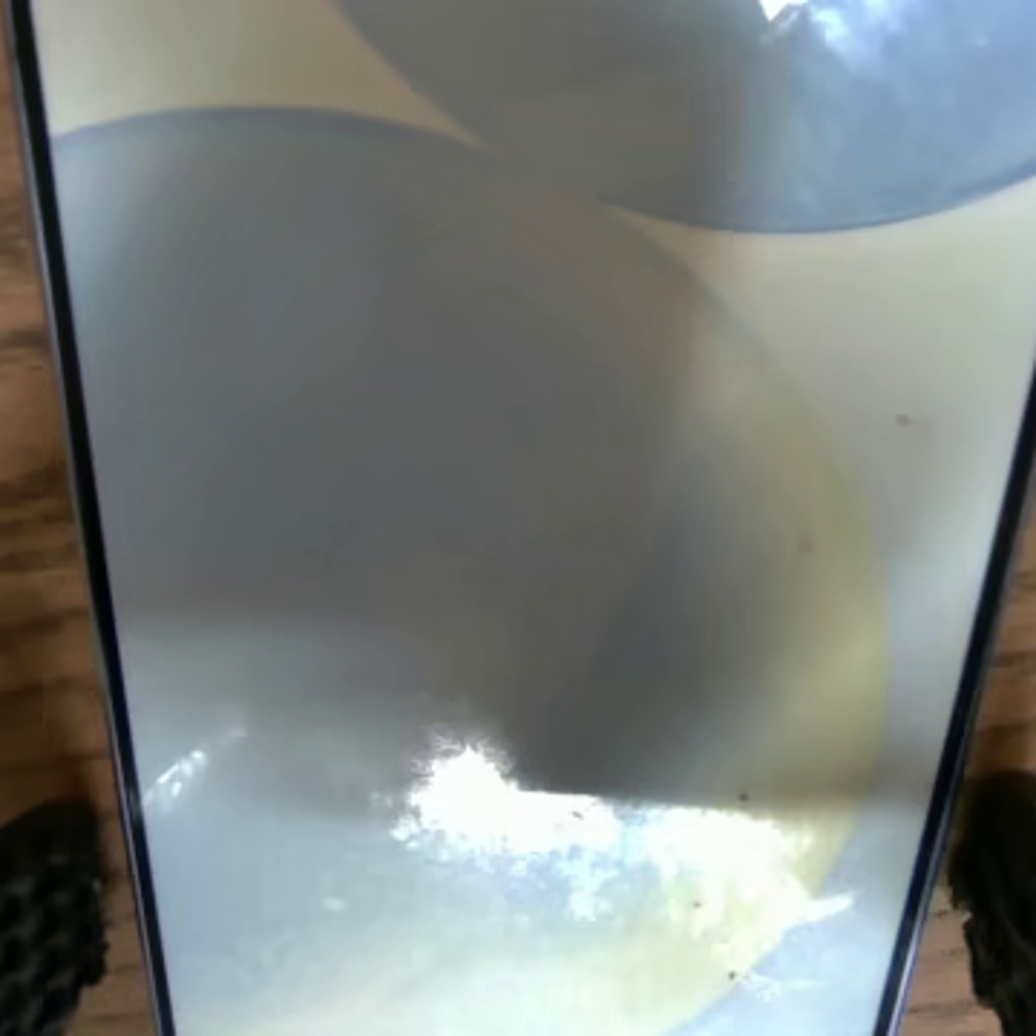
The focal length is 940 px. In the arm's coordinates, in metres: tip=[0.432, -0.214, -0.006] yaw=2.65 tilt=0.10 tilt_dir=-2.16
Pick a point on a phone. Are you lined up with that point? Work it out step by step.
Phone: pixel (565, 289)
Going straight down, the gripper lands at: (496, 850)
Offset right in the image: about 0.005 m
Offset up in the image: about 0.057 m
Image right, in the arm's axes = (cos(yaw), sin(yaw)) = (cos(2.65), sin(2.65)) = (-0.882, 0.472)
Image up, in the arm's axes = (-sin(yaw), cos(yaw)) = (-0.472, -0.882)
Move = offset right * image right + offset up * image up = 0.005 * (-0.882, 0.472) + 0.057 * (-0.472, -0.882) = (-0.031, -0.048) m
Goal = tip + move = (0.432, -0.214) + (-0.031, -0.048) = (0.401, -0.262) m
Length of the move = sqrt((-0.031)^2 + (-0.048)^2) = 0.057 m
Lined up (within 0.02 m)? 0.057 >= 0.02, so no
